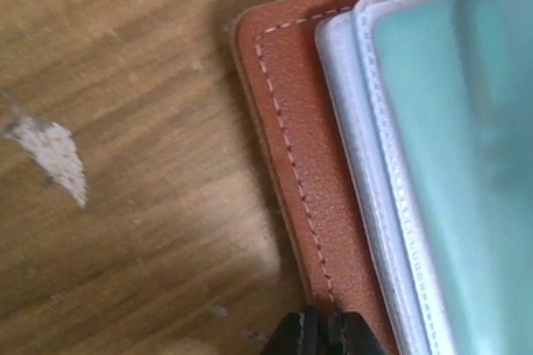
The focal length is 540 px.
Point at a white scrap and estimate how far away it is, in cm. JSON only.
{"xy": [51, 145], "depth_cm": 7.5}
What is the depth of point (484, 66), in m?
0.09
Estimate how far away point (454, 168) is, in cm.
9.5
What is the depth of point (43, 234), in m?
0.08
